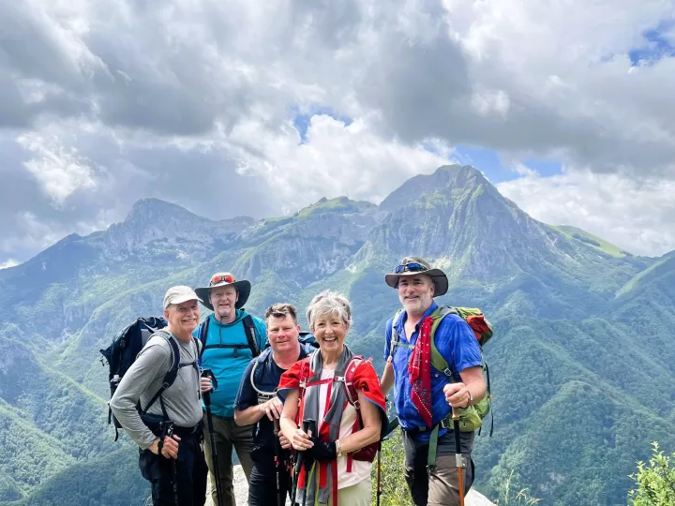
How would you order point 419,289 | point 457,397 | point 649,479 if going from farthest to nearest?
point 649,479 → point 419,289 → point 457,397

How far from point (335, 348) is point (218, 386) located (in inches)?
109

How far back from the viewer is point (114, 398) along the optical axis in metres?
5.15

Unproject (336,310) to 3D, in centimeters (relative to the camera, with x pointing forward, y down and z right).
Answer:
(461, 53, -1)

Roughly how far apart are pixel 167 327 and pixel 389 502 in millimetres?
4931

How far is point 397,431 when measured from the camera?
14244 millimetres

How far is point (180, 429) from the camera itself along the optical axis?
18.4 ft

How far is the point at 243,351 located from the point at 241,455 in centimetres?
141

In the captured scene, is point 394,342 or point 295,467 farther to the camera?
point 394,342

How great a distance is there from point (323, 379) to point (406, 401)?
1.11m

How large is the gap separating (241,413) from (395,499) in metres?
4.36

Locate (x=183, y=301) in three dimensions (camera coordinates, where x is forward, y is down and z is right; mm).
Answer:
(5539, 533, -1681)

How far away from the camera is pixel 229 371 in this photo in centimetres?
672

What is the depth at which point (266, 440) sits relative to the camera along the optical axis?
5.41 metres

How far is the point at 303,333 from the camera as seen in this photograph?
20.1 feet

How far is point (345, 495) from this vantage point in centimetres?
441

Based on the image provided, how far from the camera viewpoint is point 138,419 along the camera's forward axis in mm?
5225

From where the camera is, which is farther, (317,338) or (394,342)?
(394,342)

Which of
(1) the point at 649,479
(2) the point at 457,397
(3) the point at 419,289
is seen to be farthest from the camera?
(1) the point at 649,479

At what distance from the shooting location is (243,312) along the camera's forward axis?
7.17 meters

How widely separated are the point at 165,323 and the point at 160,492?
1973 mm

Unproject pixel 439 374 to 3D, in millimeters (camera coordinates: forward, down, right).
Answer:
(5024, 1213, 1012)

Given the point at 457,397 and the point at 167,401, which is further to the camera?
the point at 167,401
